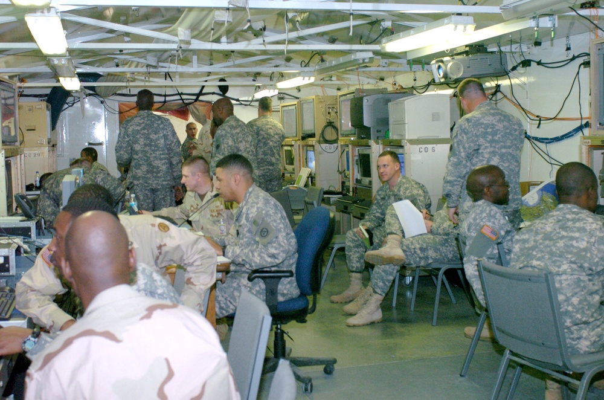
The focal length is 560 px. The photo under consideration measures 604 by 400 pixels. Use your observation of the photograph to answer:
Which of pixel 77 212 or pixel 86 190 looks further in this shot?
pixel 86 190

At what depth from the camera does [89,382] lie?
1060 millimetres

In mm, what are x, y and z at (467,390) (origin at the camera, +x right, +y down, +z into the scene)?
(959, 1103, 3240)

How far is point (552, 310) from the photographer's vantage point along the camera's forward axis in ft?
7.66

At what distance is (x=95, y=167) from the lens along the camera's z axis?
6.00 meters

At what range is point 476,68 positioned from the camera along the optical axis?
6.00 m

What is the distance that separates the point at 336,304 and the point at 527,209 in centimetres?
184

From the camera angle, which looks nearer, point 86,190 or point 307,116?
point 86,190

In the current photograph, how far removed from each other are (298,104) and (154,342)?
7.90 m

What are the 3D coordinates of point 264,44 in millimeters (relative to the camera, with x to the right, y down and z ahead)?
(-352, -1451, 5207)

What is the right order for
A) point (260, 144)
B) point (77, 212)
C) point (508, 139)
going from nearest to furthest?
point (77, 212) < point (508, 139) < point (260, 144)

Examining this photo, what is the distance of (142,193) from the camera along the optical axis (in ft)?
18.4

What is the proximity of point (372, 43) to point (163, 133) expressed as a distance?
2.64 m

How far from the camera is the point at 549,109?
18.9 feet

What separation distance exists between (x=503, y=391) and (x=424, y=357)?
2.09 feet

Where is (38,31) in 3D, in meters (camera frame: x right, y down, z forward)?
(-1.80, -1.15, 3.81)

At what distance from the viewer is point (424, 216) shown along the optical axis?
192 inches

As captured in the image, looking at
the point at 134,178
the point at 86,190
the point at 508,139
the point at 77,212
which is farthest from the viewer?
the point at 134,178

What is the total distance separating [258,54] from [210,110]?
111 inches

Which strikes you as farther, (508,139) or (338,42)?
(338,42)

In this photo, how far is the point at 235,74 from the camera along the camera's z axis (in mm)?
9672

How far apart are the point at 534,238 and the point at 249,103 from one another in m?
8.45

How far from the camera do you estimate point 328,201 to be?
770cm
